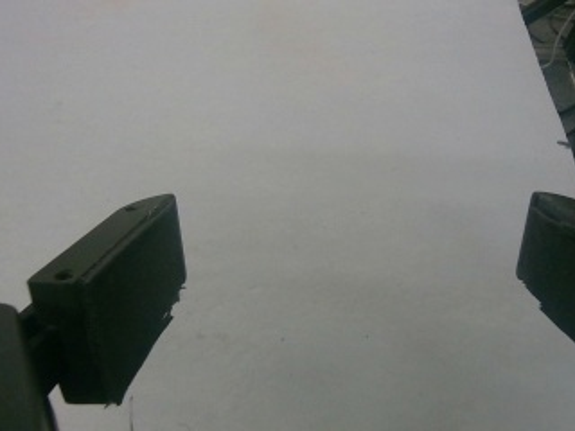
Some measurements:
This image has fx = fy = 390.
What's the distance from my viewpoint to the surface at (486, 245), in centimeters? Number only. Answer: 14.2
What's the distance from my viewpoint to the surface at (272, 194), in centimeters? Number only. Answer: 16.3
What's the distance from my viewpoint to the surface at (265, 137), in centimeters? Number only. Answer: 18.2
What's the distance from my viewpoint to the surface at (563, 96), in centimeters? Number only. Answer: 112.7
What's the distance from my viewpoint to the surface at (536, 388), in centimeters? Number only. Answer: 11.4
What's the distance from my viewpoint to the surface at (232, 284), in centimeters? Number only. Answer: 14.4
